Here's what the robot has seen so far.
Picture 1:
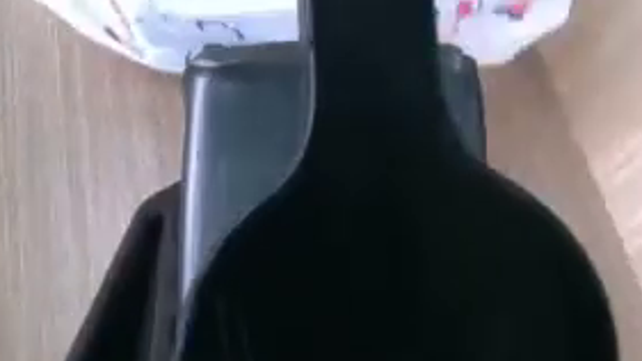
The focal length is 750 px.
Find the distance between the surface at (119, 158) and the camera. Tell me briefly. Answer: Somewhere near 36.4 centimetres.
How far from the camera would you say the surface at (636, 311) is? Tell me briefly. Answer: It's about 46.1 centimetres away.
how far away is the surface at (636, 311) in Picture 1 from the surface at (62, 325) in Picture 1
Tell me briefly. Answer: Around 33.6 centimetres, point to point.
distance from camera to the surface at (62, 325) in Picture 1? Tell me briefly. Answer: It's 30.5 centimetres away.
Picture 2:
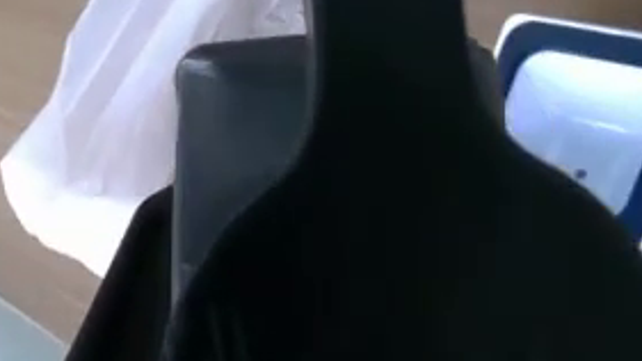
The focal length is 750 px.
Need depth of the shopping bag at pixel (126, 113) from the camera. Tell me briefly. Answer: Approximately 47.0 centimetres.
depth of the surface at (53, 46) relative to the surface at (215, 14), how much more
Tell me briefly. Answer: 11.2 centimetres more distance.
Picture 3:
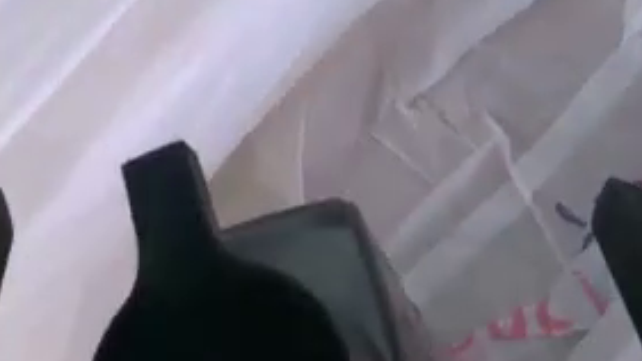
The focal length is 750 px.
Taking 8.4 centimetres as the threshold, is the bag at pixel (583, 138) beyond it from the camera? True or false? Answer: True.
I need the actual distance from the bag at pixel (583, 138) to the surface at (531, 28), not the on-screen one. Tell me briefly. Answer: Approximately 3.5 centimetres.
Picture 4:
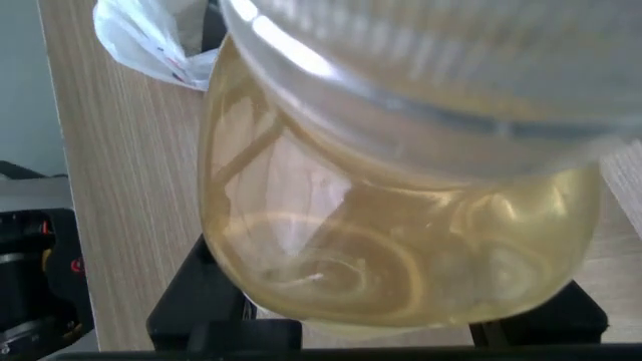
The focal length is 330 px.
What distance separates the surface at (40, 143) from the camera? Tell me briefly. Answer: It's about 87.4 centimetres away.
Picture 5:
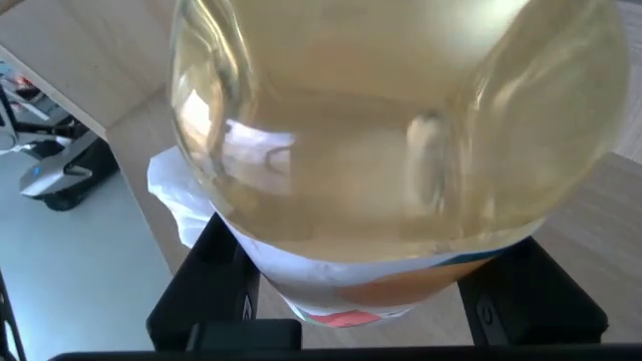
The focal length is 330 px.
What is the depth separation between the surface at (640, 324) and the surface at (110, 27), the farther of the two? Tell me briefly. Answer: I'd say 34.4 centimetres.
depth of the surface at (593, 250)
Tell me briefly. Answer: The depth is 29.6 centimetres.
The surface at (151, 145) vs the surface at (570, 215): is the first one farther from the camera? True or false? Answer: True.
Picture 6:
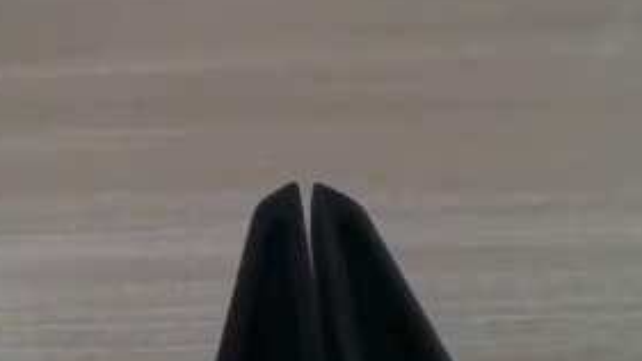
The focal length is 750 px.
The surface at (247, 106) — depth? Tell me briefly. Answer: 41.8 centimetres or so.
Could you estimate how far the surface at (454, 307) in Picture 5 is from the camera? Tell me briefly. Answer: Depth: 29.6 centimetres.
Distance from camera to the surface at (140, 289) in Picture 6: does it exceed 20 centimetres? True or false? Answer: True.
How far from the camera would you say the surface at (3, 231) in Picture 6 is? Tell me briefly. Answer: It's 34.8 centimetres away.
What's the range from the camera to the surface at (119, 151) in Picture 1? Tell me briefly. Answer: The depth is 36.6 centimetres.
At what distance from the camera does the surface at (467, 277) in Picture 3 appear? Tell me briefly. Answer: I'd estimate 18.8 centimetres.
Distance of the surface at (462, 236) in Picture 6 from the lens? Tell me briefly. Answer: I'd estimate 37.8 centimetres.
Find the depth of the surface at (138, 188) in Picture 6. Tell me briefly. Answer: Its depth is about 37.4 centimetres.
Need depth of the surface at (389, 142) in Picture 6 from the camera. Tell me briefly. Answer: 41.0 centimetres or so.
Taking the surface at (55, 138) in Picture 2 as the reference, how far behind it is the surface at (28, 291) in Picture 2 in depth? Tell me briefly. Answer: That's about 7.3 centimetres.
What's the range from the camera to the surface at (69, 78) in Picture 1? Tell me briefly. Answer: 37.4 centimetres from the camera.
